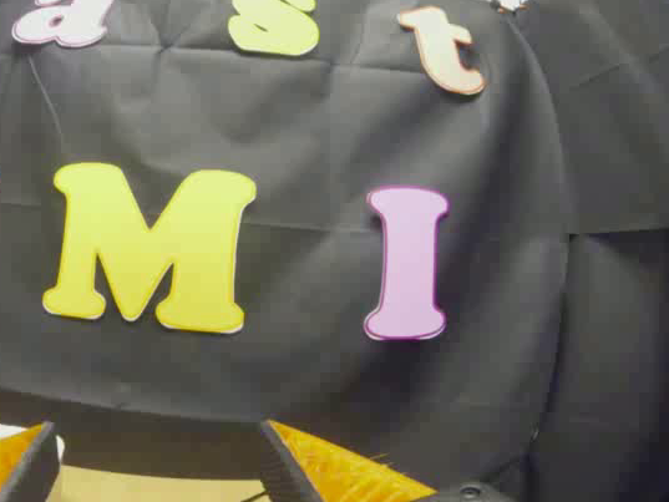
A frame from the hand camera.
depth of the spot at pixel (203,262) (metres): 0.650
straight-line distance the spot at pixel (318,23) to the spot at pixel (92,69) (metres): 0.486
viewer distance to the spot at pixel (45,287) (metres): 0.561
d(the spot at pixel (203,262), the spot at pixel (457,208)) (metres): 0.504
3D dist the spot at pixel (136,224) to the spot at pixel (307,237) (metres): 0.291
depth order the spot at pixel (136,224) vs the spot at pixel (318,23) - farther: spot at pixel (318,23)
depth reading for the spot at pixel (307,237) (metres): 0.706
